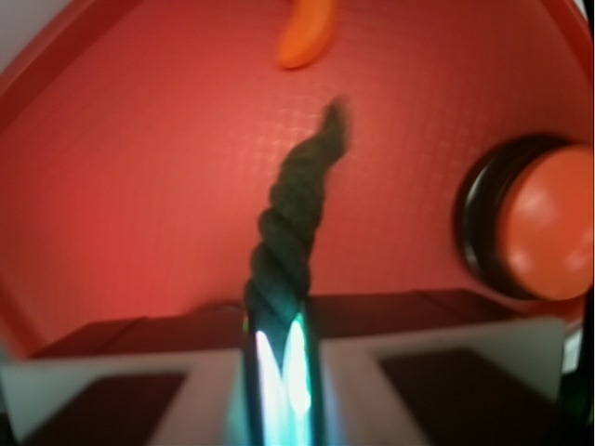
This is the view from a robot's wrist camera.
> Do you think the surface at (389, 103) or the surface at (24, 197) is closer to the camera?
the surface at (389, 103)
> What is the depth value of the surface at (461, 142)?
15.8 cm
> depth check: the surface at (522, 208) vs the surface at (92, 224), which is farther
the surface at (92, 224)
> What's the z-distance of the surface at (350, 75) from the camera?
15.6 cm
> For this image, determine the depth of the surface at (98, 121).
17.1 cm
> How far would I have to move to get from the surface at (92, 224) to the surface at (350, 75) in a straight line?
17.1 cm
